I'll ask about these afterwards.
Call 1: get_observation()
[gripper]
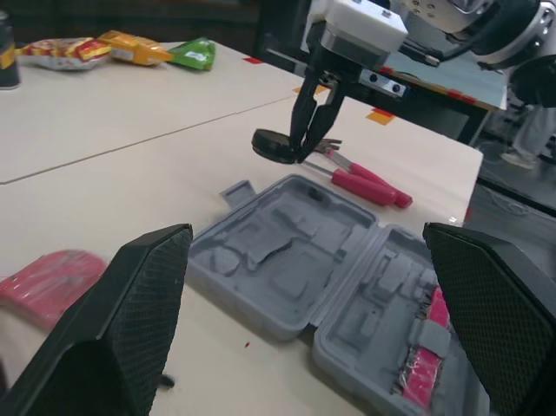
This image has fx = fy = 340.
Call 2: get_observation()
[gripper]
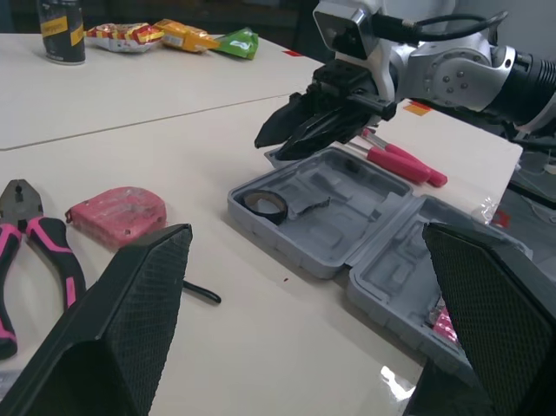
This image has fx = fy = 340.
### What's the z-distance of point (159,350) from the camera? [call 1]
Around 7.4 centimetres.

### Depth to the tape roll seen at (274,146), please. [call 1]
I'd estimate 31.1 centimetres.

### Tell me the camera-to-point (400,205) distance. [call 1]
That's 44.9 centimetres.

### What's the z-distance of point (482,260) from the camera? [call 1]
I'd say 7.4 centimetres.

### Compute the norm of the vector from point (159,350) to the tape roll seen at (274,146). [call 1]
Straight line: 25.3 centimetres.

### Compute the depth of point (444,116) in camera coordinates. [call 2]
About 76.7 centimetres from the camera.

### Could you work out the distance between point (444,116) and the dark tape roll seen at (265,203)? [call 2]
Straight line: 62.7 centimetres.

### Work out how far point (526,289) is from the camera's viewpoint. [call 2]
Maybe 6.3 centimetres.

